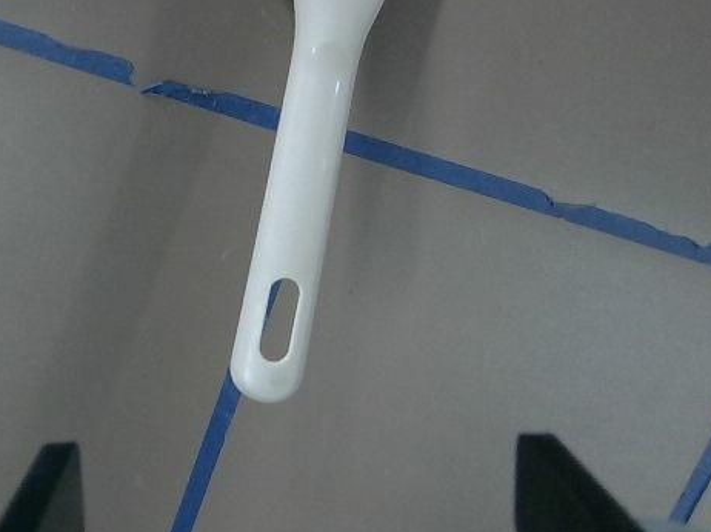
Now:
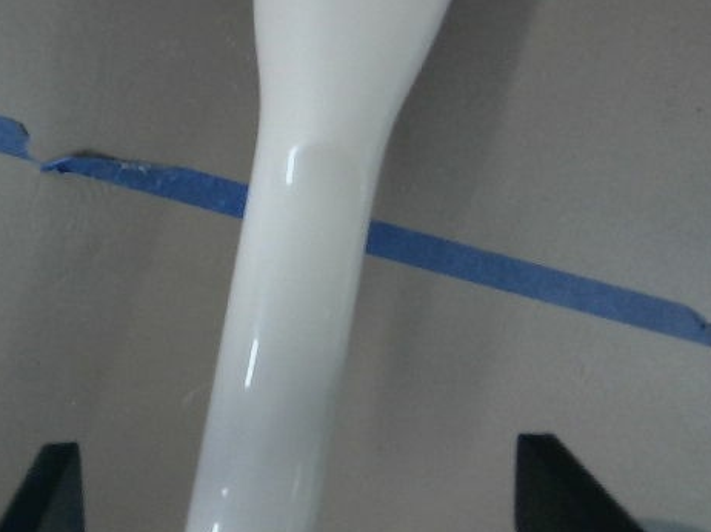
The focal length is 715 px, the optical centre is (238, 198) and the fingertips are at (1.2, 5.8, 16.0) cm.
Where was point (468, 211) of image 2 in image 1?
[405, 125]
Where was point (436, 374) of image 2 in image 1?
[385, 236]
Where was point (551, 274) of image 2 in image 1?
[457, 167]
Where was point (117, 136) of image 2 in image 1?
[190, 71]
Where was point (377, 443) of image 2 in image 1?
[347, 286]
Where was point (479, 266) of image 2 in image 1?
[412, 162]
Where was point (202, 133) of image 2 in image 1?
[243, 70]
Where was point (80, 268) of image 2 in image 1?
[159, 159]
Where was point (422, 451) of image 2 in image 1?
[376, 292]
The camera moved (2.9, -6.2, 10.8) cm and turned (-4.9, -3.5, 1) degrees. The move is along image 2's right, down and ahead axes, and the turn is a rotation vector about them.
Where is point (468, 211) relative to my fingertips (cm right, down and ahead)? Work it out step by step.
Match in image 1: (405, 125)
Lens distortion: small
Without the rotation = (405, 125) rotated by (4.9, 3.5, -1) degrees = (452, 57)
Disparity in y = 57 − 211 = -154 px
Pixels from centre = 57 − 198 = -141 px
Depth = (focal length × move down − pixels from centre × move ahead) ÷ disparity = (715 × (-6.2) − (-141) × 10.8) ÷ (-154) = (-4433 − (-1522.8)) ÷ (-154) = -2910.2 ÷ (-154) = 18.9 cm
Right of the camera = (x − centre x) × depth ÷ focal length = (468 − 238) × 18.9 ÷ 715 = 6.1 cm
Down from the camera = (y − centre y) × depth ÷ focal length = (211 − 198) × 18.9 ÷ 715 = 0.3 cm
Offset = (right, down, depth) − fingertips = (6.1, 0.3, 18.9) − (1.2, 5.8, 16.0) = (4.9, -5.5, 2.9) cm
Is that point where the fingertips would close? no
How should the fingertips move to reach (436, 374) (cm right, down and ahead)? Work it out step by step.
Match in image 1: (385, 236)
Lens distortion: small
Without the rotation = (385, 236) rotated by (4.9, 3.5, -1) degrees = (431, 172)
Disparity in y = 172 − 374 = -202 px
Pixels from centre = 172 − 198 = -26 px
Depth = (focal length × move down − pixels from centre × move ahead) ÷ disparity = (715 × (-6.2) − (-26) × 10.8) ÷ (-202) = (-4433 − (-280.8)) ÷ (-202) = -4152.2 ÷ (-202) = 20.6 cm
Right of the camera = (x − centre x) × depth ÷ focal length = (436 − 238) × 20.6 ÷ 715 = 5.7 cm
Down from the camera = (y − centre y) × depth ÷ focal length = (374 − 198) × 20.6 ÷ 715 = 5.1 cm
Offset = (right, down, depth) − fingertips = (5.7, 5.1, 20.6) − (1.2, 5.8, 16.0) = (4.5, -0.7, 4.6) cm
Is that point where the fingertips would close? no
